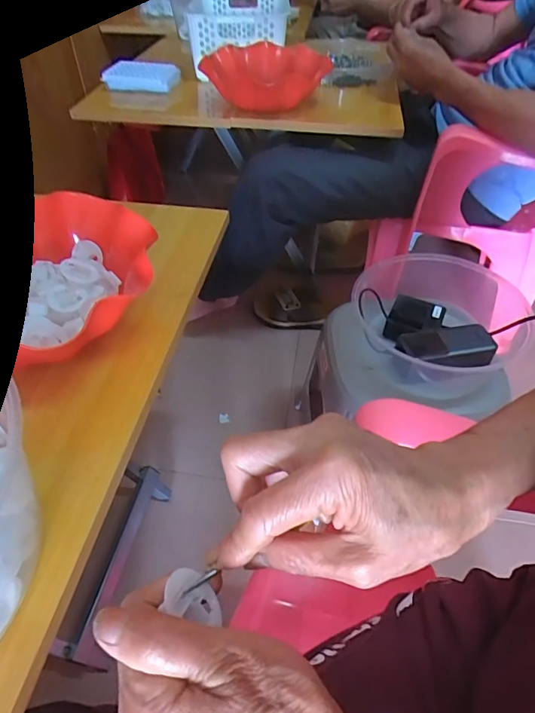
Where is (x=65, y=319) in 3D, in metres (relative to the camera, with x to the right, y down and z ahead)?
(-0.177, -0.033, 0.384)

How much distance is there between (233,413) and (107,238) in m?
0.567

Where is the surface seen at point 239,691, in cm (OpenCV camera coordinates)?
(-1.0, 12.3, 16.1)

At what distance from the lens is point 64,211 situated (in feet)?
1.461

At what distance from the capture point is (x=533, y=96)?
66.8 cm

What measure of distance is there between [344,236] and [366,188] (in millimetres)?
521

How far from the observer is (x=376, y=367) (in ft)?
2.123

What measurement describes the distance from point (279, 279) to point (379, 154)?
42.9 centimetres

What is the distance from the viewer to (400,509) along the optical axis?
18.3 cm

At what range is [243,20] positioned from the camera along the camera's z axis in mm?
894

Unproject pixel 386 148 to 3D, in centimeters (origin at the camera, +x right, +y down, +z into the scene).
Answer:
(21.0, -36.7, 77.1)

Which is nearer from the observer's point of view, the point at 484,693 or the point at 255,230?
the point at 484,693

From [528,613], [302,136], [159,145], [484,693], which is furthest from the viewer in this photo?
[159,145]

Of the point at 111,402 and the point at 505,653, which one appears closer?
the point at 505,653

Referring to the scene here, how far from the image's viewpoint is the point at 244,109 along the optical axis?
0.765 metres

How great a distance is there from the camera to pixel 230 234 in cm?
85.5

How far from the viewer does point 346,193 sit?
2.589 feet

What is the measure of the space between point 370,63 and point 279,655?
1053 millimetres

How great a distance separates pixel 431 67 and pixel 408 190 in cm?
19.1

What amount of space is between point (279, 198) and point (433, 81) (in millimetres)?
315

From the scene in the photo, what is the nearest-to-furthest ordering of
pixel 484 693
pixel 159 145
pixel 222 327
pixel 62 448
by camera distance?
pixel 484 693 → pixel 62 448 → pixel 222 327 → pixel 159 145

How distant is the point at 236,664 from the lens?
0.167 m

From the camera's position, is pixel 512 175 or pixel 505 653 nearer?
pixel 505 653
